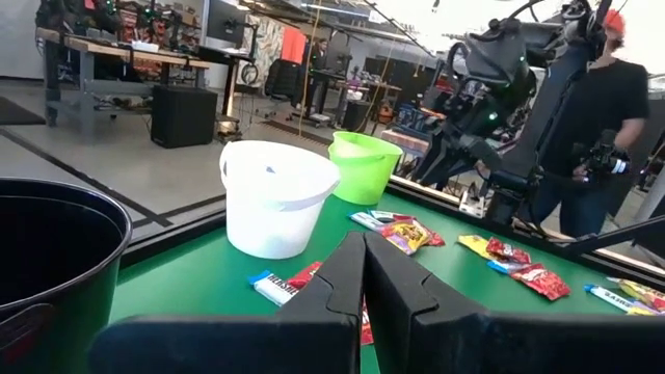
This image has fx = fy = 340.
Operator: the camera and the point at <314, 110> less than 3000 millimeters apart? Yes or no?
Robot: no
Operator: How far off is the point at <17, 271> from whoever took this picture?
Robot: roughly 24.6 centimeters
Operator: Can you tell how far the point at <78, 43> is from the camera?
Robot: roughly 279.1 centimeters
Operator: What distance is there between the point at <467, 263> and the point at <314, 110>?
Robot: roughly 475.7 centimeters
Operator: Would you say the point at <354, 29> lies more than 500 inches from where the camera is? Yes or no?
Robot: no
